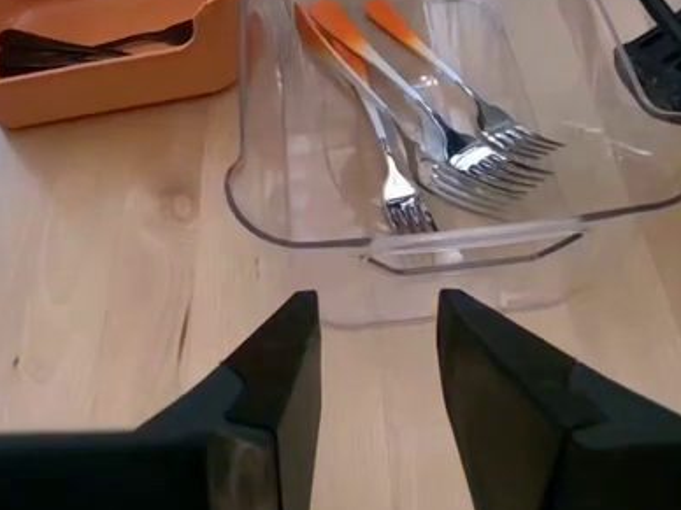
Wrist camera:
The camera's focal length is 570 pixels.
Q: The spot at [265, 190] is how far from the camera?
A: Estimated at 0.325 m.
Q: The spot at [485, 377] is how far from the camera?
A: Estimated at 0.082 m.
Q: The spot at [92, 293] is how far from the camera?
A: Estimated at 0.302 m.
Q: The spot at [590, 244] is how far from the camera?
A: Estimated at 0.296 m.
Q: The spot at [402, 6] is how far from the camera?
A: Estimated at 0.386 m.
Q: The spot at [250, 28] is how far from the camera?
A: Estimated at 0.387 m.
